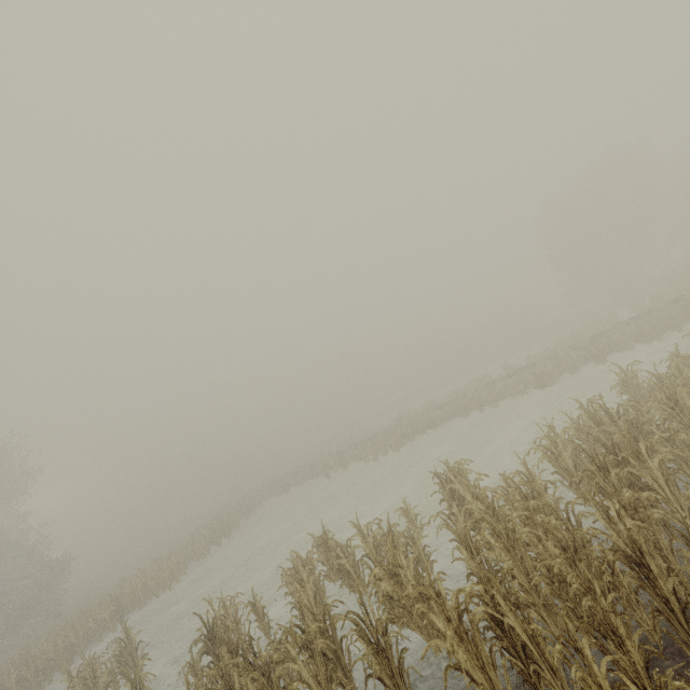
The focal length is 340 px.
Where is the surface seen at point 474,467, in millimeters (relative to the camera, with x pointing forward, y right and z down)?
(14969, 5637, 5309)

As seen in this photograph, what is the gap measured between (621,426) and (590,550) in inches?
177

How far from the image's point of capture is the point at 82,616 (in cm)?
2016

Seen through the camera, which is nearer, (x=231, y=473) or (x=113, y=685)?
(x=113, y=685)

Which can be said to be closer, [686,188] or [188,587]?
[188,587]

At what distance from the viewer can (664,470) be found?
18.9ft

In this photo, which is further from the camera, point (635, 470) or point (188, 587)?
point (188, 587)

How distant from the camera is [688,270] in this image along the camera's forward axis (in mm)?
25312

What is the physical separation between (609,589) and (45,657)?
24.6 metres

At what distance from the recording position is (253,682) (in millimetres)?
5930

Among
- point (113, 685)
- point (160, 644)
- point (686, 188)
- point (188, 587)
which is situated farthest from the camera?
point (686, 188)

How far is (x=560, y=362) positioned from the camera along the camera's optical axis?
2072 centimetres

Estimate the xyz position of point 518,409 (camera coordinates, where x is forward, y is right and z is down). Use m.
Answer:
(20.94, 10.50, 3.89)

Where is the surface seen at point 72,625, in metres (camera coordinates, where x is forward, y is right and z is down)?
(18.61, -14.68, 15.15)

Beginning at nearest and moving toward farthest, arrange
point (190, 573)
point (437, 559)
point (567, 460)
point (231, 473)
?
point (567, 460), point (437, 559), point (190, 573), point (231, 473)

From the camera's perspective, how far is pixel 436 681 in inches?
224

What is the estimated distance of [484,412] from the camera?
988 inches

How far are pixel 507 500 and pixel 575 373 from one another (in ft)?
58.3

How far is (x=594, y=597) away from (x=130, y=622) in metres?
25.0

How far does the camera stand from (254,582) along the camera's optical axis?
1522cm
